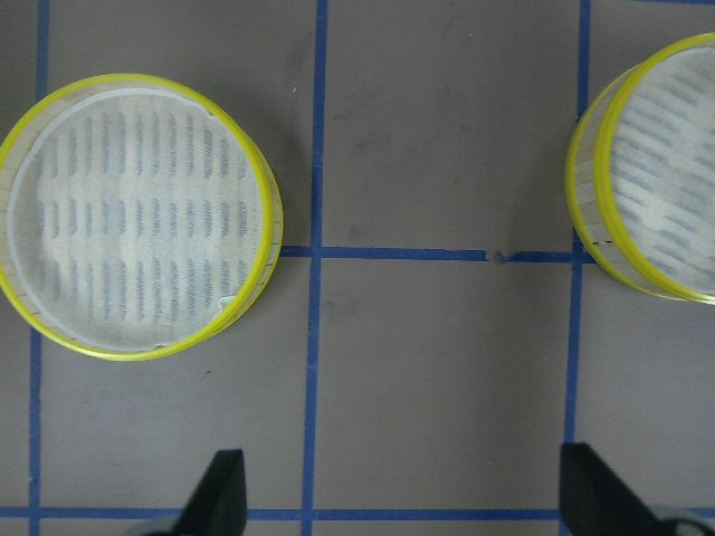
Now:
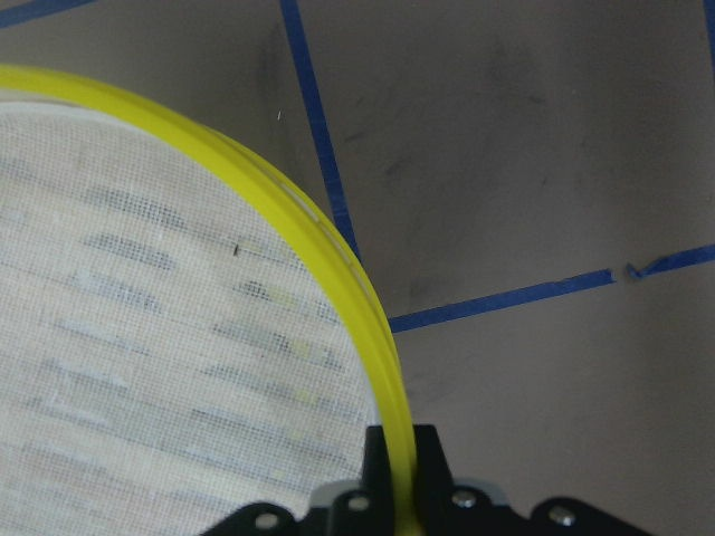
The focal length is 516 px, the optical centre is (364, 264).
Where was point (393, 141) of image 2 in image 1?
[365, 127]
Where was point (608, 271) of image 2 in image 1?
[484, 252]
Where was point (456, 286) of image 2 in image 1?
[382, 235]
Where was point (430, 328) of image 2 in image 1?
[357, 260]
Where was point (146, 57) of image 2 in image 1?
[218, 27]
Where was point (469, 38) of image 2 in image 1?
[429, 77]
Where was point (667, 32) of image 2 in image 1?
[552, 109]
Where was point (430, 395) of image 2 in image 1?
[345, 309]
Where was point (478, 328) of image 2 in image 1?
[389, 269]
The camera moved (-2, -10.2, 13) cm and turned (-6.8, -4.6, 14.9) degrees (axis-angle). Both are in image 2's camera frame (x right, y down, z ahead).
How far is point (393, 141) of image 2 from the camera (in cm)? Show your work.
In image 1: (365, 127)
Lens distortion: small
Without the rotation = (365, 127) rotated by (6.8, 4.6, -14.9) degrees = (362, 59)
Shift in y = 59 - 141 = -82 px
Pixels from centre = 59 - 264 = -205 px
Depth = (focal length * move down - pixels from centre * move ahead) / shift = (516 * (-10.2) - (-205) * 13) / (-82) = (-5263.2 - (-2665)) / (-82) = -2598.2 / (-82) = 31.7 cm
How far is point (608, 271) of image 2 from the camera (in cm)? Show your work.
In image 1: (484, 252)
Lens distortion: small
Without the rotation = (484, 252) rotated by (6.8, 4.6, -14.9) degrees = (515, 153)
Shift in y = 153 - 271 = -118 px
Pixels from centre = 153 - 264 = -111 px
Depth = (focal length * move down - pixels from centre * move ahead) / shift = (516 * (-10.2) - (-111) * 13) / (-118) = (-5263.2 - (-1443)) / (-118) = -3820.2 / (-118) = 32.4 cm
